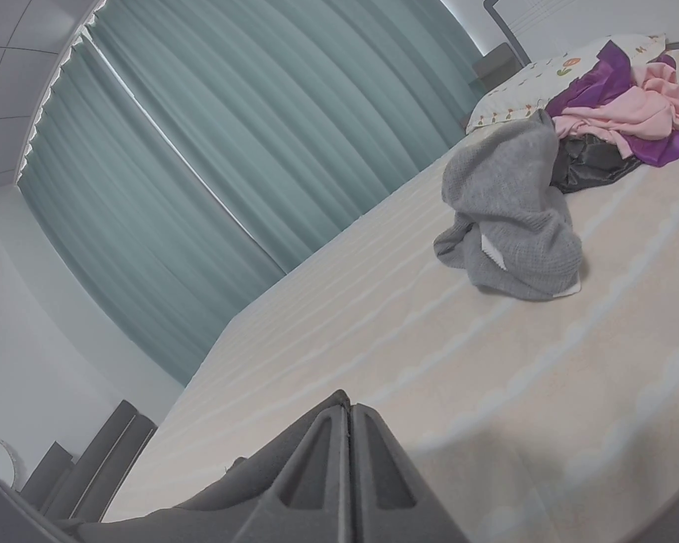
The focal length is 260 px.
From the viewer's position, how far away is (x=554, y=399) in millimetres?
127

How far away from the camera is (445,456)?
151 millimetres

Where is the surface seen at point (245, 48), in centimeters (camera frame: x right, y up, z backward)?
(-51.1, 120.2, -107.8)

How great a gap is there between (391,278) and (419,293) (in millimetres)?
98

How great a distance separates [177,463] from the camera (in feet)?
1.307

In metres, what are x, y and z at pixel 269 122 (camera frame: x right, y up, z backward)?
(-0.378, 0.805, -1.252)

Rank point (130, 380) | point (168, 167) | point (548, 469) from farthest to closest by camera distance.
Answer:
point (130, 380) > point (168, 167) > point (548, 469)

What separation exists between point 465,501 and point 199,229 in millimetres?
1782

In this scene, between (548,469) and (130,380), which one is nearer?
(548,469)

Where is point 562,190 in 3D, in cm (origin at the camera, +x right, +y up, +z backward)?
(29.3, 10.8, -26.4)

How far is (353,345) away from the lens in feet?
1.159

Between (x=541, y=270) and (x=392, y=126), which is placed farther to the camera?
(x=392, y=126)

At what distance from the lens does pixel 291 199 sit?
141.6cm

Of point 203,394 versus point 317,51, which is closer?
point 203,394

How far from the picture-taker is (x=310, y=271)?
0.936 meters

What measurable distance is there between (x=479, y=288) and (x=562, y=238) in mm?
113

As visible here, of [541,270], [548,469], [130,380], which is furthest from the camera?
[130,380]

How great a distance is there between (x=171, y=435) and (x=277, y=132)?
140.2 cm

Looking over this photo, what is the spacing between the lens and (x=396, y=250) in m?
0.526

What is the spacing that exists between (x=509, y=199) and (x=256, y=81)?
147.8 centimetres

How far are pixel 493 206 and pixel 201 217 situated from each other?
1.669m

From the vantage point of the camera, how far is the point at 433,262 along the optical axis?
0.379 meters

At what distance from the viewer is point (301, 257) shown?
155.2 centimetres
